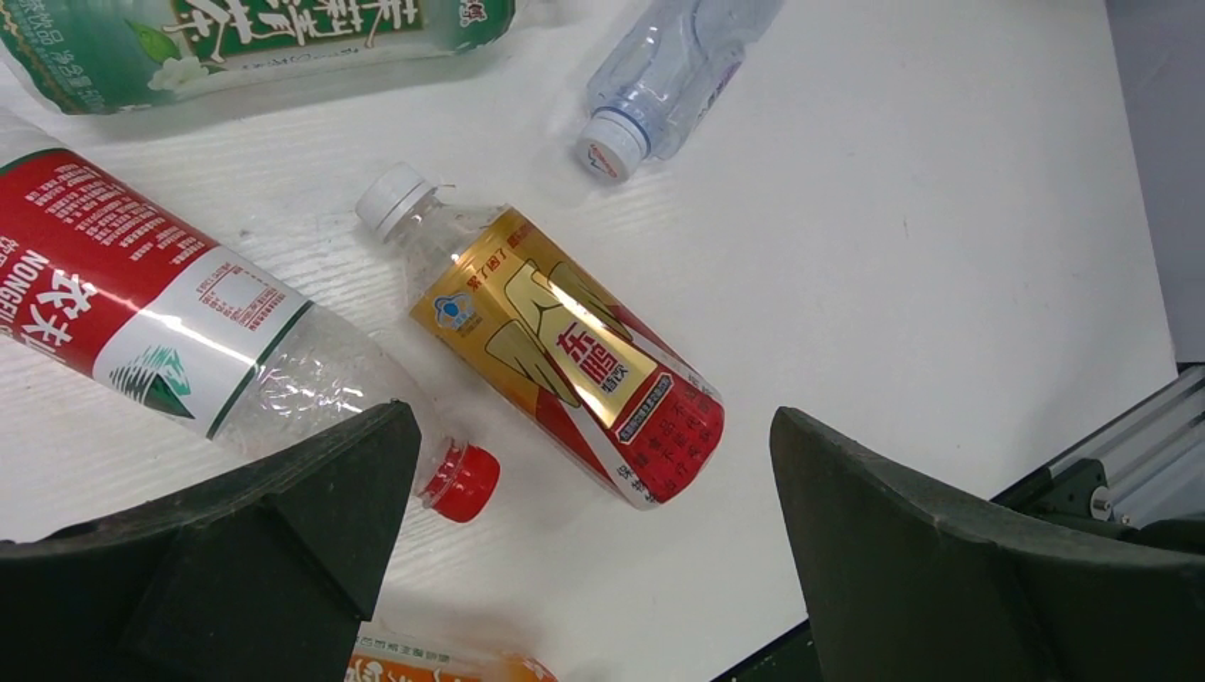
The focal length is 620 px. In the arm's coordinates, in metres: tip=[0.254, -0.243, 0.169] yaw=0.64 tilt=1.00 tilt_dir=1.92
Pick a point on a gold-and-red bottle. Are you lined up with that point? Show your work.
Gold-and-red bottle: at (503, 297)
Spot straight below the gripper: (466, 397)
Offset right in the picture ≈ 0.002 m
Offset up in the picture ≈ 0.041 m
Picture right, in the arm's axes = (cos(yaw), sin(yaw)) = (cos(0.64), sin(0.64)) = (0.802, 0.597)
Picture up, in the arm's axes = (-sin(yaw), cos(yaw)) = (-0.597, 0.802)
Move = offset right × picture right + offset up × picture up = 0.002 × (0.802, 0.597) + 0.041 × (-0.597, 0.802) = (-0.023, 0.034) m
Target = tip + move = (0.254, -0.243) + (-0.023, 0.034) = (0.231, -0.209) m
Length of the move = √((-0.023)² + 0.034²) = 0.041 m
Lined up (within 0.02 m)? 0.041 ≥ 0.02, so no
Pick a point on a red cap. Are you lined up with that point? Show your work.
Red cap: at (471, 468)
Spot straight below the gripper: (466, 397)
Offset right in the picture ≈ -0.005 m
Offset up in the picture ≈ -0.029 m
Picture right, in the arm's axes = (cos(yaw), sin(yaw)) = (cos(0.64), sin(0.64)) = (0.802, 0.597)
Picture up, in the arm's axes = (-sin(yaw), cos(yaw)) = (-0.597, 0.802)
Move = offset right × picture right + offset up × picture up = -0.005 × (0.802, 0.597) + (-0.029) × (-0.597, 0.802) = (0.013, -0.026) m
Target = tip + move = (0.254, -0.243) + (0.013, -0.026) = (0.267, -0.269) m
Length of the move = √(0.013² + (-0.026)²) = 0.029 m
Lined up (within 0.02 m)? 0.029 ≥ 0.02, so no
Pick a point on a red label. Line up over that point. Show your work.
Red label: at (94, 247)
Spot straight below the gripper: (466, 397)
Offset right in the picture ≈ -0.128 m
Offset up in the picture ≈ 0.049 m
Picture right, in the arm's axes = (cos(yaw), sin(yaw)) = (cos(0.64), sin(0.64)) = (0.802, 0.597)
Picture up, in the arm's axes = (-sin(yaw), cos(yaw)) = (-0.597, 0.802)
Move = offset right × picture right + offset up × picture up = -0.128 × (0.802, 0.597) + 0.049 × (-0.597, 0.802) = (-0.132, -0.037) m
Target = tip + move = (0.254, -0.243) + (-0.132, -0.037) = (0.122, -0.280) m
Length of the move = √((-0.132)² + (-0.037)²) = 0.137 m
Lined up before the move (within 0.02 m)? 0.137 ≥ 0.02, so no
